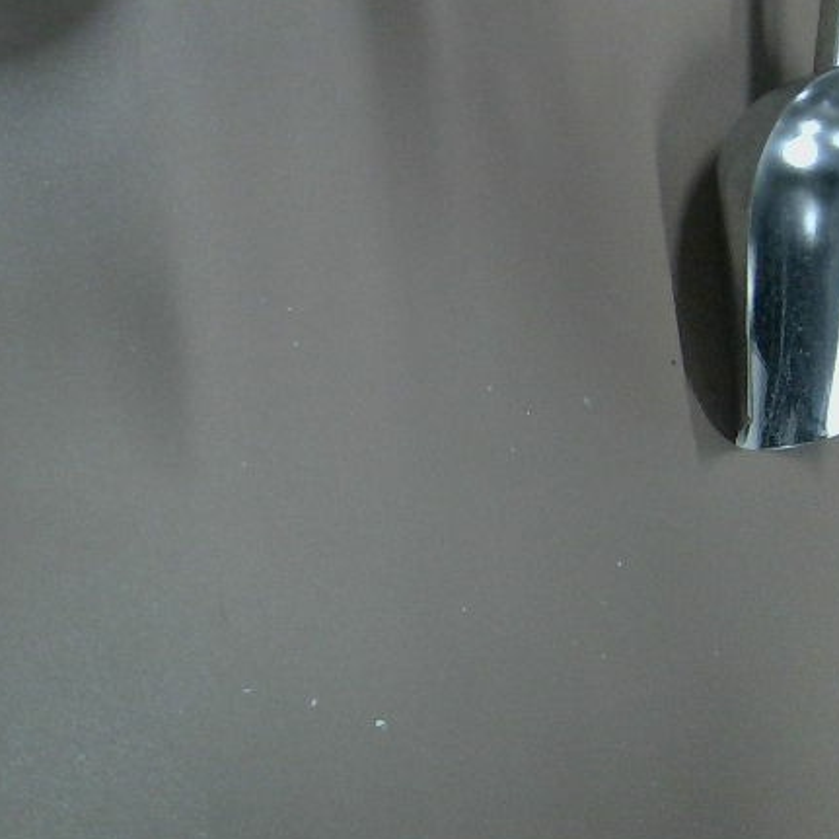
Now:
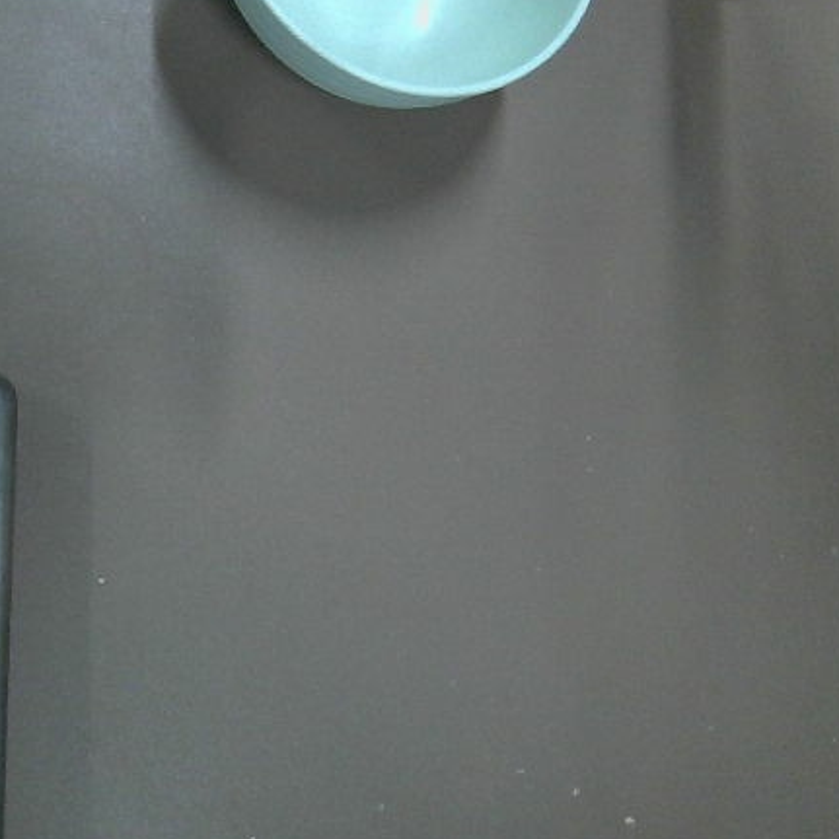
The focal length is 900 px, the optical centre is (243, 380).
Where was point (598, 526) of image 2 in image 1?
[310, 407]
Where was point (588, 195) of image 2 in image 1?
[261, 28]
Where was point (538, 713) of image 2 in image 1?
[259, 623]
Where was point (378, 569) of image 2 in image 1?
[45, 488]
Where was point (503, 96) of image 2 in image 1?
out of view
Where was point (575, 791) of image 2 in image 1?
[312, 701]
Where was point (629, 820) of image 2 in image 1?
[379, 722]
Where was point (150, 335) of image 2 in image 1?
out of view
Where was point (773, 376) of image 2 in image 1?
[500, 217]
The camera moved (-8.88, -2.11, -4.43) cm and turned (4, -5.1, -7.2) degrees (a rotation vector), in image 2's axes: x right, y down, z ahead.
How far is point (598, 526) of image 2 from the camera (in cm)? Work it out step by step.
Same point in image 1: (310, 407)
Lens distortion: small
Corrected for the turn = (310, 407) rotated by (-4, 5.1, 7.2) degrees = (384, 484)
Shift in x = 384 − 598 = -214 px
Pixels from centre = 384 − 243 = 141 px
Depth = (focal length × move right − pixels from centre × move ahead) / shift = (900 × (-8.88) − 141 × (-4.43)) / (-214) = (-7992 − (-624.63)) / (-214) = -7367.37 / (-214) = 34.4 cm
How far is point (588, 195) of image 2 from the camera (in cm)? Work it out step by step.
Same point in image 1: (261, 28)
Lens distortion: small
Corrected for the turn = (261, 28) rotated by (-4, 5.1, 7.2) degrees = (379, 106)
Shift in x = 379 − 588 = -209 px
Pixels from centre = 379 − 243 = 136 px
Depth = (focal length × move right − pixels from centre × move ahead) / shift = (900 × (-8.88) − 136 × (-4.43)) / (-209) = (-7992 − (-602.48)) / (-209) = -7389.52 / (-209) = 35.4 cm
